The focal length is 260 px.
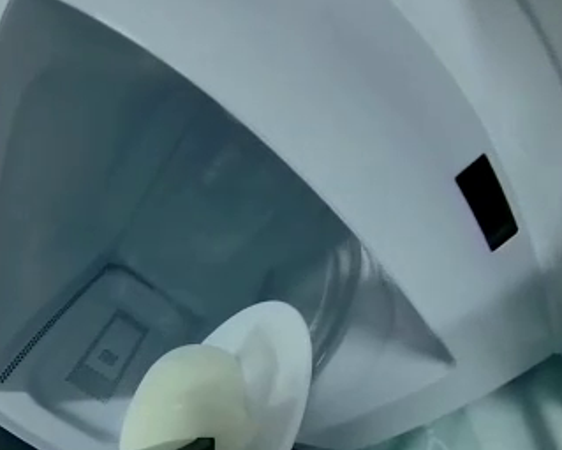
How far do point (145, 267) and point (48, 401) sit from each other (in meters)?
0.228

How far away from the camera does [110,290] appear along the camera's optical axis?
318 mm

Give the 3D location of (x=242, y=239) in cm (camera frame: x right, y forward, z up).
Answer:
(-5.0, 34.5, -1.7)

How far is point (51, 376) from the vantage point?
0.587ft

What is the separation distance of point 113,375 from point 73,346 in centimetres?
6.0

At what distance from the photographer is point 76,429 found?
6.01 inches

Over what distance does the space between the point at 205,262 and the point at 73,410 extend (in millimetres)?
246

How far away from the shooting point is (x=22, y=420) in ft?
0.406

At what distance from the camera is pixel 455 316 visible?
0.080 m

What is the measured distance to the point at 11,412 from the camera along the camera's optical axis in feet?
0.398

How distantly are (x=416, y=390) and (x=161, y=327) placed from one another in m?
0.347

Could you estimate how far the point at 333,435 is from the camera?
108 millimetres

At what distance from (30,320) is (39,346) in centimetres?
3.0

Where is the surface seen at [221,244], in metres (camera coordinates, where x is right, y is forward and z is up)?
(-0.079, 0.348, -0.024)

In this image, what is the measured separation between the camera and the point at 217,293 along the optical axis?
369 mm

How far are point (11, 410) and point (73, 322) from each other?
0.129m

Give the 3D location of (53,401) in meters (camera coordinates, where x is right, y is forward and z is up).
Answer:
(-0.218, 0.160, -0.154)

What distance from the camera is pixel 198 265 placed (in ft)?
1.184
